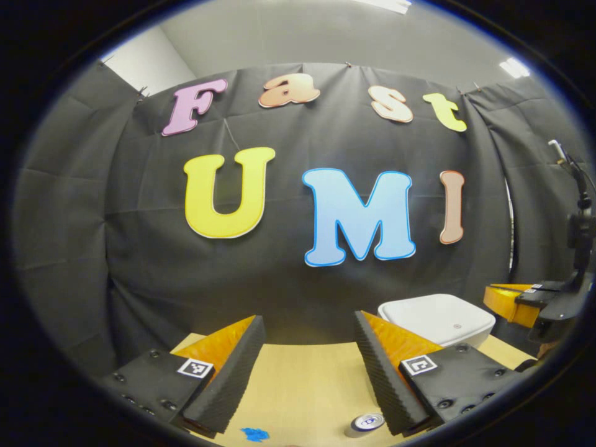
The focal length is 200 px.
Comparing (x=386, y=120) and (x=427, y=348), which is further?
(x=386, y=120)

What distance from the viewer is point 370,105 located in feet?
2.235

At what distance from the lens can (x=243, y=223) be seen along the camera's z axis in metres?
0.647

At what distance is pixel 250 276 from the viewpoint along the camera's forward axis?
639 millimetres

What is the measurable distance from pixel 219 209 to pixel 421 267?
0.786 meters

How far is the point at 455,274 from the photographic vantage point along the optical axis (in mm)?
636

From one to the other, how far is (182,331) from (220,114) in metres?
1.067

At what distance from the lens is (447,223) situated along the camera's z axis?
2.090 feet

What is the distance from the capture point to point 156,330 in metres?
0.627

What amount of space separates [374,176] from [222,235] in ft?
1.914

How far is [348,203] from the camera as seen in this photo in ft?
2.114

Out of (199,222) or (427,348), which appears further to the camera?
(199,222)

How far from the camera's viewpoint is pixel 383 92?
68.7 centimetres

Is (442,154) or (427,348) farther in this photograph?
(442,154)

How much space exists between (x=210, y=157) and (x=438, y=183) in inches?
36.12

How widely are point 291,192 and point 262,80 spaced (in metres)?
0.676

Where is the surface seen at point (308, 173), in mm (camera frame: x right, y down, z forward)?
(36, -193, 653)

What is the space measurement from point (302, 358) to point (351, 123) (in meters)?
1.021

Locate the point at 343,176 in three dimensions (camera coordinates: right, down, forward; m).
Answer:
(0.155, -0.184, 0.652)

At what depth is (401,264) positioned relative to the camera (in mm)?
641

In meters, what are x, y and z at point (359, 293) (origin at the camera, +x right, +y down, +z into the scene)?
(0.214, 0.282, 0.636)
